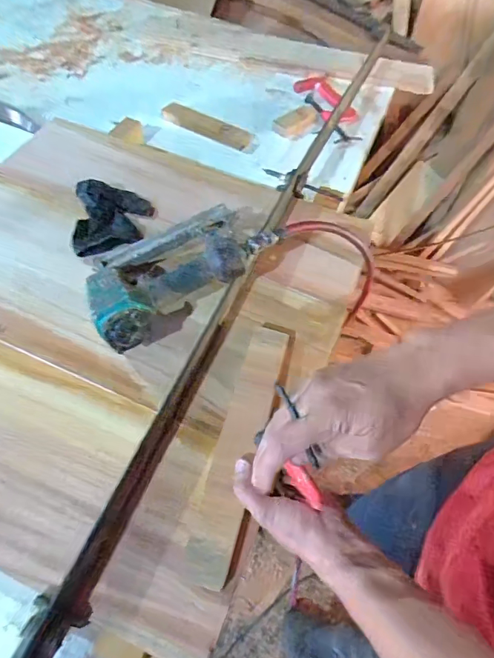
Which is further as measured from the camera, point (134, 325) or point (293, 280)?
point (293, 280)

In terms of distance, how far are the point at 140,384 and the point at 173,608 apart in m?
0.238

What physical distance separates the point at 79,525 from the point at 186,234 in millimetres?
379

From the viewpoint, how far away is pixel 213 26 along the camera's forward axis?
1088 millimetres

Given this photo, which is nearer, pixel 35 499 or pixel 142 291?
pixel 35 499

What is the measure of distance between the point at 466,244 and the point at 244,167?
111.5cm

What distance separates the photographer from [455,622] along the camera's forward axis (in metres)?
0.334

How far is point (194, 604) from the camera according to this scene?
1.338 feet

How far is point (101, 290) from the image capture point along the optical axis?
50.0 cm

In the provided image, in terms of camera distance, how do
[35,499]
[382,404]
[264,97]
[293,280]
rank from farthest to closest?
[264,97], [293,280], [35,499], [382,404]

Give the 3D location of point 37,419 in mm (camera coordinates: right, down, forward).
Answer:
(-238, 102, 484)

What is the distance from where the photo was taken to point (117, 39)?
3.493 feet

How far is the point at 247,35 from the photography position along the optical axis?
3.557 feet

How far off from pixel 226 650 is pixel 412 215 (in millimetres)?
1806

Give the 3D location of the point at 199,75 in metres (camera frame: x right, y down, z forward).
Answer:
(-0.114, -0.604, 1.012)

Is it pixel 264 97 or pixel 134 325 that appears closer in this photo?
pixel 134 325

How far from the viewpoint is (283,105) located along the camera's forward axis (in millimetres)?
949

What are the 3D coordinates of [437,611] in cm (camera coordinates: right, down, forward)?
(15.3, 22.7, 34.1)

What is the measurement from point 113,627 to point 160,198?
0.568 meters

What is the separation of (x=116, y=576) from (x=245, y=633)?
85.9cm

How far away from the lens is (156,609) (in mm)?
405

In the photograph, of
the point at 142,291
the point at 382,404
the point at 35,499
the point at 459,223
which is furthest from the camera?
the point at 459,223

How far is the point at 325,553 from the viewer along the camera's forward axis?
0.397 meters
